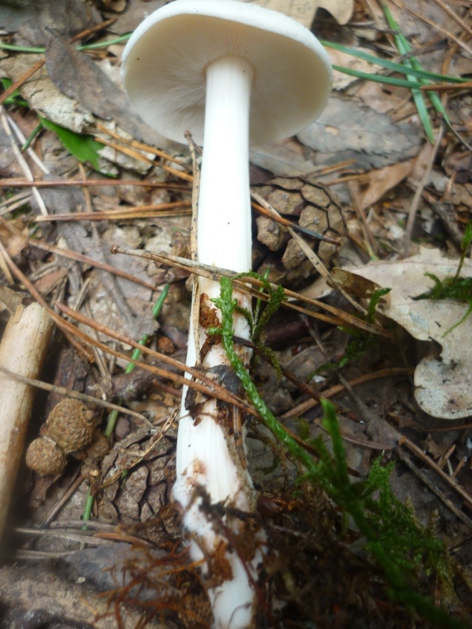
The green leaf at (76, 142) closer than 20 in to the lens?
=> yes
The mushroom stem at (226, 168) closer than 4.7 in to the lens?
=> no
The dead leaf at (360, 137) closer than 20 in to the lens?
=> yes
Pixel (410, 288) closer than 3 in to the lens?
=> no
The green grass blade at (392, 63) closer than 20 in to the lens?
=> yes
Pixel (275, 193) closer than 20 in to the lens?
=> yes
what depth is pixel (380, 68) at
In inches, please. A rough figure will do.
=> around 9 in
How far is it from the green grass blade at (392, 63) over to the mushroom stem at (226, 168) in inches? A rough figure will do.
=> around 4 in
